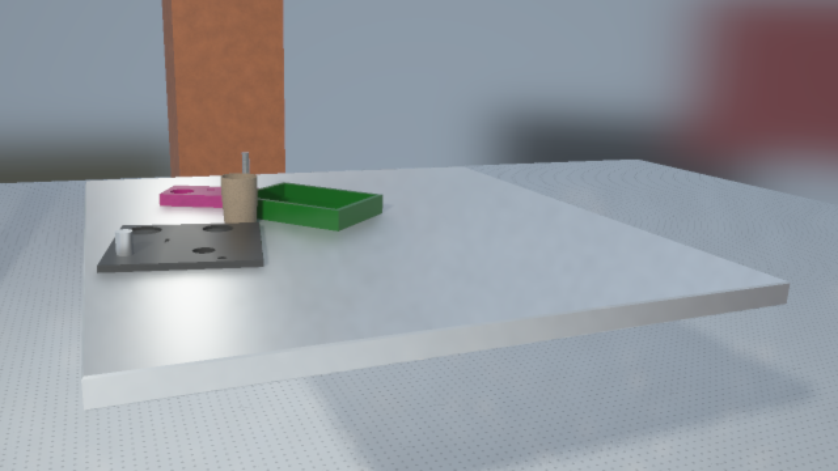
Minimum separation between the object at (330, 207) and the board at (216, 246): 4.4 cm
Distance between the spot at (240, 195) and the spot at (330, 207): 16.9 cm
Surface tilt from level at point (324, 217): 90 degrees
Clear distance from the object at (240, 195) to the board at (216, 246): 1.0 cm
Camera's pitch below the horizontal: 15 degrees
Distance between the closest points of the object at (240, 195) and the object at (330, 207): 0.9 cm
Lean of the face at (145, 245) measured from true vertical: 90 degrees
